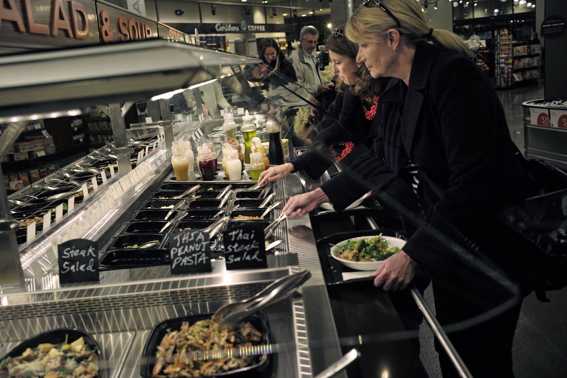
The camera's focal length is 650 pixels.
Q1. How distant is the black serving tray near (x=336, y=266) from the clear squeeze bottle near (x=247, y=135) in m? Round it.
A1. 1.3

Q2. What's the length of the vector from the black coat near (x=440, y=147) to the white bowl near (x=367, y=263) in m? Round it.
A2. 0.4

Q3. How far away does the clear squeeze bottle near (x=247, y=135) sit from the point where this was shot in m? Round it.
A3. 3.1

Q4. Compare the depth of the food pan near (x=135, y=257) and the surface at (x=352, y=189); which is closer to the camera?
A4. food pan near (x=135, y=257)

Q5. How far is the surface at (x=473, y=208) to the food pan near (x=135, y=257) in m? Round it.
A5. 0.9

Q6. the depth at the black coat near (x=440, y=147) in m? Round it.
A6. 1.8

